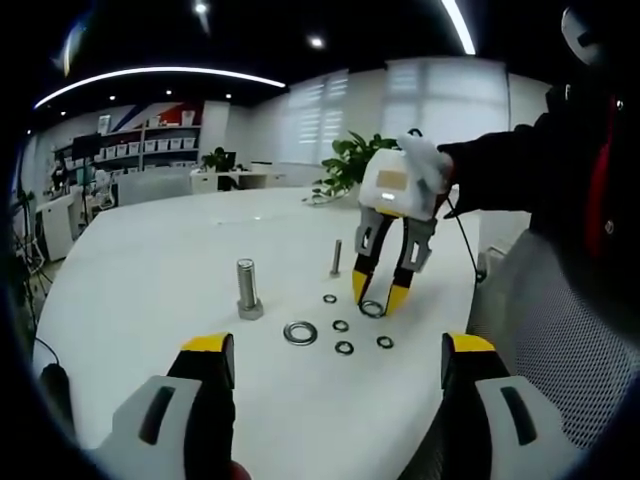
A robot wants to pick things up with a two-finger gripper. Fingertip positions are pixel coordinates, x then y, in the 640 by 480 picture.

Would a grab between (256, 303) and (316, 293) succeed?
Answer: No

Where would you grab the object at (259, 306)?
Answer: [[223, 285], [272, 289]]

